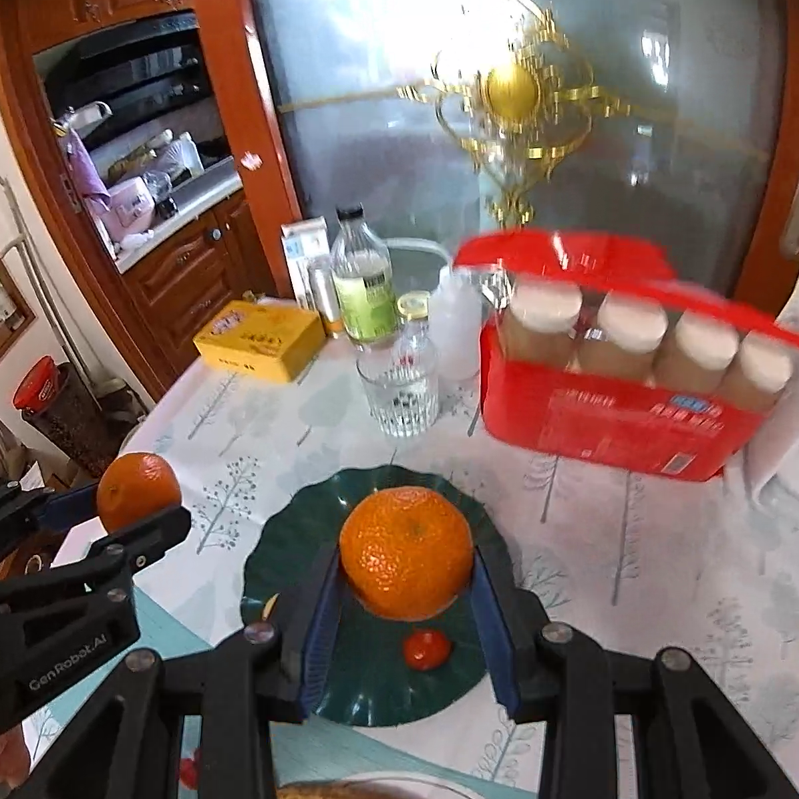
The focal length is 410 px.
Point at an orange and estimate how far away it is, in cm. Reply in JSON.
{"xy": [403, 542], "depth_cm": 10.7}
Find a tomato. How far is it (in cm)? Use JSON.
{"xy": [429, 647], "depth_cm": 29.4}
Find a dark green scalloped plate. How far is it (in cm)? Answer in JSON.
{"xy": [373, 689], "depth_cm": 29.5}
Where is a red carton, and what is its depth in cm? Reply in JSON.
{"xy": [625, 424], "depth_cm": 32.7}
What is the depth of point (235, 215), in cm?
132.3
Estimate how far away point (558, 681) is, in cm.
6.7
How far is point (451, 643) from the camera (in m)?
0.310
